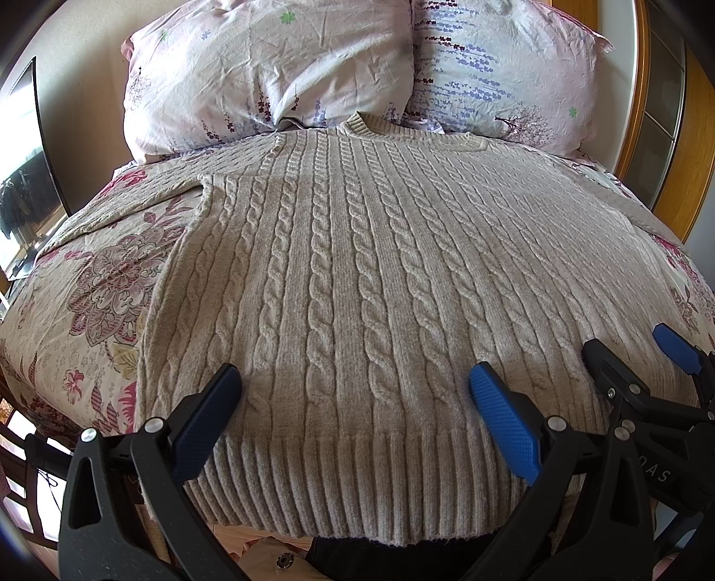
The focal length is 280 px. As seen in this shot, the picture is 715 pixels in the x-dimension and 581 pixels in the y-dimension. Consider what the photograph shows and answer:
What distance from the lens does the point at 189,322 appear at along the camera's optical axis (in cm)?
12.3

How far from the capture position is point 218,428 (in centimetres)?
7.8

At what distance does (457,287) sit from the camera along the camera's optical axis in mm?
139

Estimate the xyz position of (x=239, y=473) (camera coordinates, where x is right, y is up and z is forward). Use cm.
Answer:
(-4.3, -6.6, 7.7)

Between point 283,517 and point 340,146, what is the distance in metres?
0.35

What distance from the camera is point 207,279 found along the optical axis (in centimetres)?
14.1

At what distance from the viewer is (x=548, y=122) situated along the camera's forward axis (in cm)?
34.0

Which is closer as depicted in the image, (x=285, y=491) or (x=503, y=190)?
(x=285, y=491)

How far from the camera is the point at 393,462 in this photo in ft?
0.27

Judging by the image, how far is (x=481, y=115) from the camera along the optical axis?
0.37 metres

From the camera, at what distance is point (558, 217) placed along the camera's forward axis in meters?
0.21

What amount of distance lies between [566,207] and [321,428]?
12.23 inches

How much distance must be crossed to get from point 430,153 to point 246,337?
30.0 cm

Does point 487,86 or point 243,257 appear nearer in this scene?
point 243,257

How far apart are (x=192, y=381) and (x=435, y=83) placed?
0.50 meters

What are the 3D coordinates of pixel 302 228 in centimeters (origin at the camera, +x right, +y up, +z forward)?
(-3.5, 4.1, 17.5)

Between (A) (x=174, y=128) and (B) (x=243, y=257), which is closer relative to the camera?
(B) (x=243, y=257)

